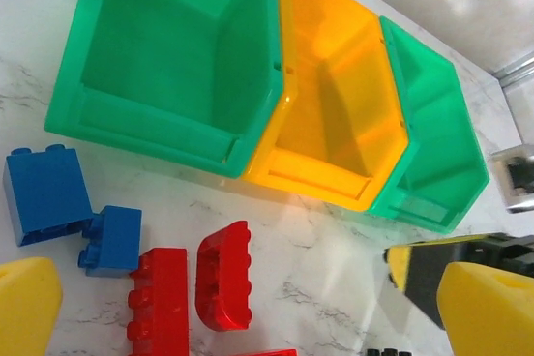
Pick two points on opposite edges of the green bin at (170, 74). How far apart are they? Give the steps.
Physical size ≈ 12.1 cm
Edge pixels: (76, 13), (280, 64)
Apparent size = √((280 − 76)² + (64 − 13)²) = 210 px
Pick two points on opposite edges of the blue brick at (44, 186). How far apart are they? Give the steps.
Physical size ≈ 4.5 cm
Edge pixels: (36, 153), (57, 236)
Apparent size = √((57 − 36)² + (236 − 153)²) = 86 px
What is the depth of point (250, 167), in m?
0.251
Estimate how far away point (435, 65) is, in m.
0.399
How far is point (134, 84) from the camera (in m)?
0.268
